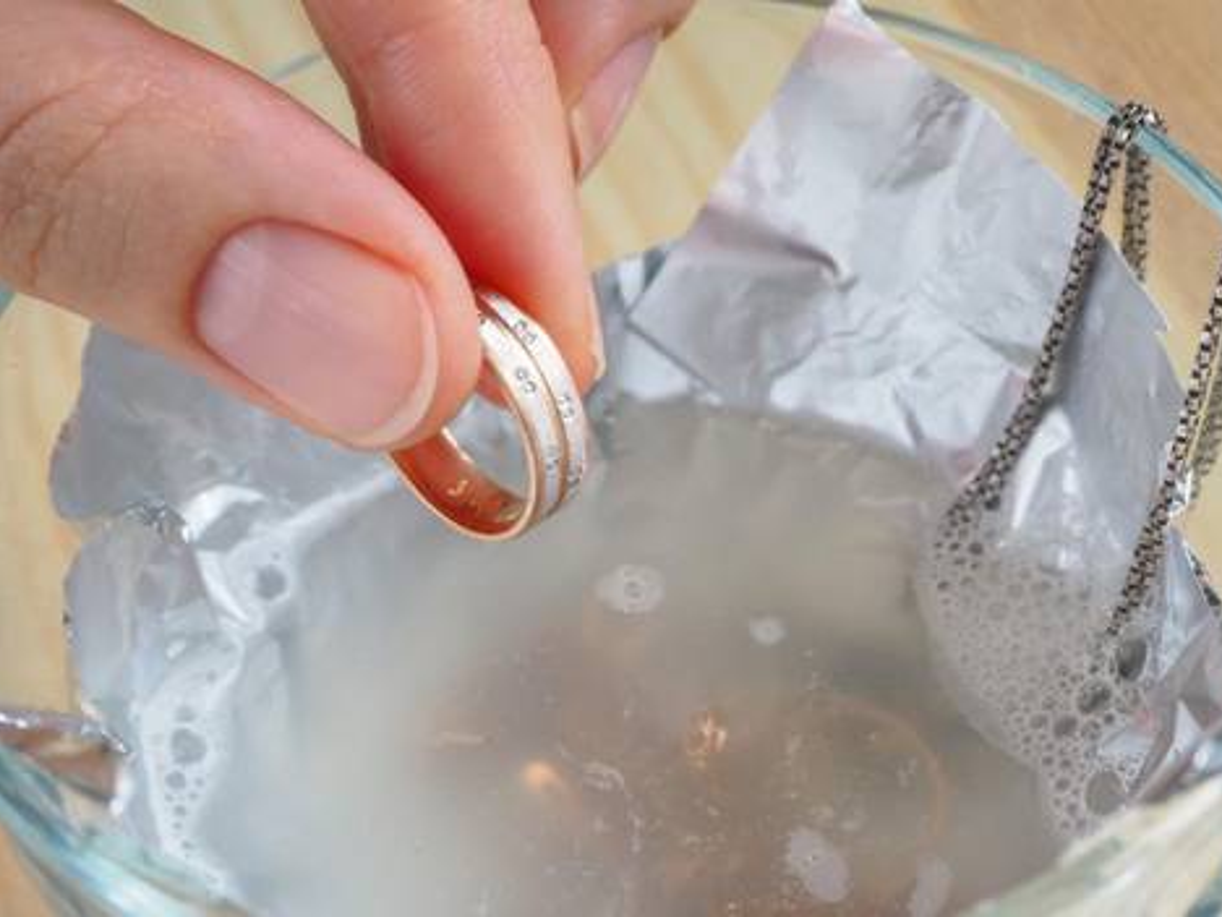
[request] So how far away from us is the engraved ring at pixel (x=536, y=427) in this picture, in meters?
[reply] 0.302m
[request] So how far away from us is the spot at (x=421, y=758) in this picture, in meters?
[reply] 0.331m
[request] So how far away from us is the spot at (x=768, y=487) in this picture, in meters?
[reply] 0.353m
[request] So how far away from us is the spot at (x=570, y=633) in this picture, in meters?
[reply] 0.341m
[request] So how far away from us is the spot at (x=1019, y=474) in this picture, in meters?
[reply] 0.342m
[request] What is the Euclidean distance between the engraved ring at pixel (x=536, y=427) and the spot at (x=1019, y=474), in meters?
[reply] 0.060m
